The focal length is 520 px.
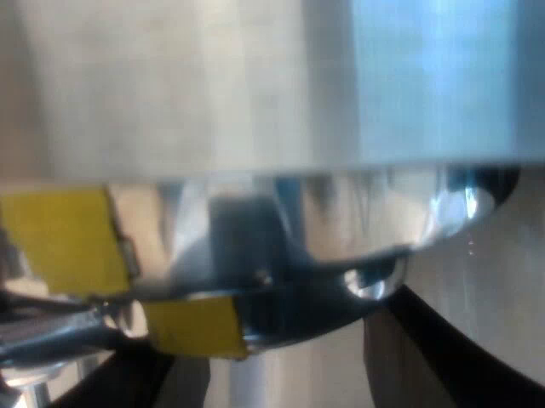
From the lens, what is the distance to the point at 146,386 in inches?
3.25

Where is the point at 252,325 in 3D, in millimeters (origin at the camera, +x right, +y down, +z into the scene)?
(-4, 18, 82)

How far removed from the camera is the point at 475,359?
7.6cm

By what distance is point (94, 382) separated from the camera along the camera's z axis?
0.080 metres

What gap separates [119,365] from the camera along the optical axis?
8.5cm

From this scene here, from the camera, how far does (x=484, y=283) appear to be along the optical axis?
16.7 centimetres

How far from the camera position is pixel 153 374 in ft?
0.281

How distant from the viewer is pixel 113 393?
0.078 meters

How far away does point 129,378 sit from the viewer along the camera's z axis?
82 millimetres

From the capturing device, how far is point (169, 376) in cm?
9.1

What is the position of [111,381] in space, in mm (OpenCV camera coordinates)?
(-26, 26, 81)

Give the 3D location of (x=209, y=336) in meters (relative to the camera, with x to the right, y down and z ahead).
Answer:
(-0.011, 0.019, 0.079)
